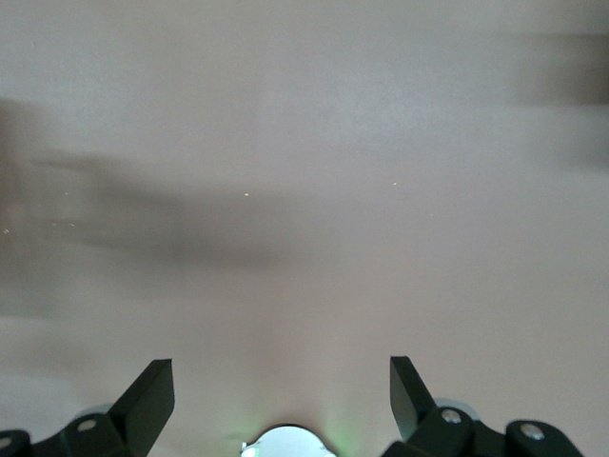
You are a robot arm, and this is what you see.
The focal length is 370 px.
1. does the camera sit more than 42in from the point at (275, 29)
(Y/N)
N.
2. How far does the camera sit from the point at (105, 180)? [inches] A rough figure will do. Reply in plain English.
Around 25in.
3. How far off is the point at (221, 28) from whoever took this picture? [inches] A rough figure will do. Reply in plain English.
It's about 22in away.
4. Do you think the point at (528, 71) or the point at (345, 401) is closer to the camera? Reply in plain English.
The point at (528, 71) sits closer.
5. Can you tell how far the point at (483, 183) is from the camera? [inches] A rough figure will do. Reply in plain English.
About 24in.
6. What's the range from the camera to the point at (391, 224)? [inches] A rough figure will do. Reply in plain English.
It's 24in away.
